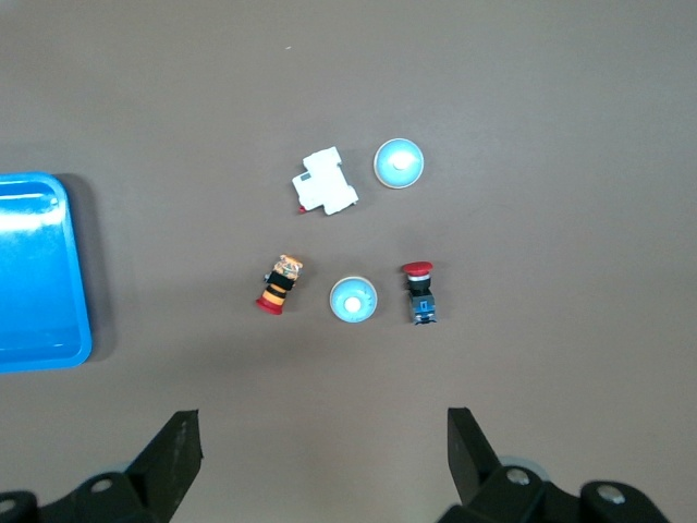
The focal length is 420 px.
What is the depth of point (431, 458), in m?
0.62
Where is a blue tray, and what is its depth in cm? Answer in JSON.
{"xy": [45, 326], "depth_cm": 59.2}
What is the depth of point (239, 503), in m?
0.63
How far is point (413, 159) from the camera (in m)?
0.52
